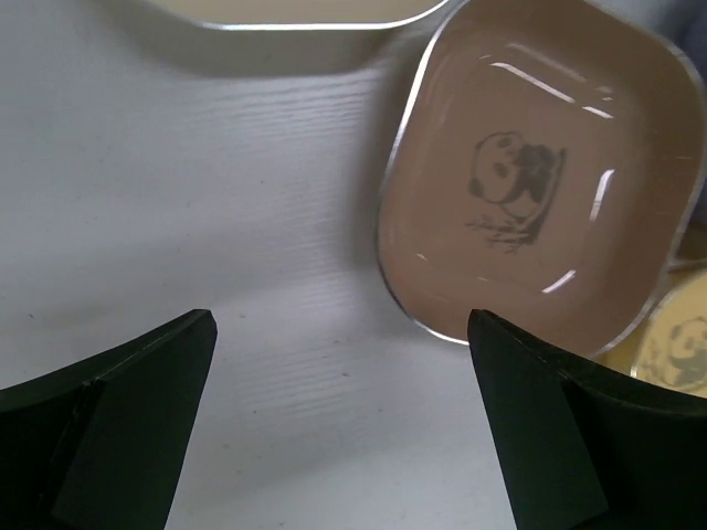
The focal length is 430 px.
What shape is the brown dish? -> Square with rounded corners
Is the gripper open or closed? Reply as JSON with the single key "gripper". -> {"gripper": "open"}
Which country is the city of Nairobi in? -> Nairobi is in Kenya.
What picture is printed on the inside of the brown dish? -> It has a dark drawing of a panda on it.
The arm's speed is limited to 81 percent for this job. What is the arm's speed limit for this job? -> 81 percent
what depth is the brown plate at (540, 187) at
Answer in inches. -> 8 in
